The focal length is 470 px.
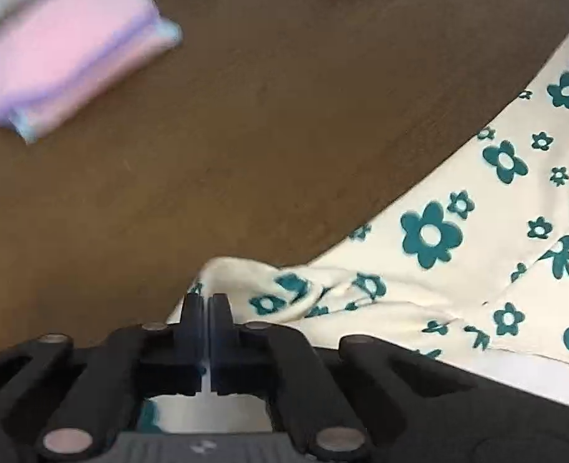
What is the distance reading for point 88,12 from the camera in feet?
1.05

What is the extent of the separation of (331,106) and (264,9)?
134mm

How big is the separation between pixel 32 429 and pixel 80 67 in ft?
0.93

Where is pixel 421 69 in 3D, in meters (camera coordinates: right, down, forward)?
(0.101, -0.112, 0.311)

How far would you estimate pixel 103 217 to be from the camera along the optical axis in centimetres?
24.9

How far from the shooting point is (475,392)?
0.07 metres

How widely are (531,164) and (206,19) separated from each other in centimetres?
27.6

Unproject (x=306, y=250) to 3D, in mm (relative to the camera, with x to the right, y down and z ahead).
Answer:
(11, 9, 232)

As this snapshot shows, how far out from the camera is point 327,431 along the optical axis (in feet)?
0.22

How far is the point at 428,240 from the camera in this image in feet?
0.73

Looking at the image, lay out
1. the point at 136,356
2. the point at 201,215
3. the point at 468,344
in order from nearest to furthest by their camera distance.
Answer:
the point at 136,356
the point at 468,344
the point at 201,215

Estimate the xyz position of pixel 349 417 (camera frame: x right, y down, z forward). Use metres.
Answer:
(0.011, 0.030, 0.070)

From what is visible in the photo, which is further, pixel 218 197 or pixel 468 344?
pixel 218 197

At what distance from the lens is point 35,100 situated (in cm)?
27.5

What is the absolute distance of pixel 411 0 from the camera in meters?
0.36

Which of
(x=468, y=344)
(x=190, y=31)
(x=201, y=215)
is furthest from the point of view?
(x=190, y=31)

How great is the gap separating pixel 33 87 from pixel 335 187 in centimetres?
21.3

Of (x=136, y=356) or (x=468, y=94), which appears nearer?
(x=136, y=356)

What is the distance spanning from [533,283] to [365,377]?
0.537ft

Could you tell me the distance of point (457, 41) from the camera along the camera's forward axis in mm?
329

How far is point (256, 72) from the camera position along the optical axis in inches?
12.45

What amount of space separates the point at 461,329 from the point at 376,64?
207 mm

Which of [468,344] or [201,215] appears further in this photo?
[201,215]
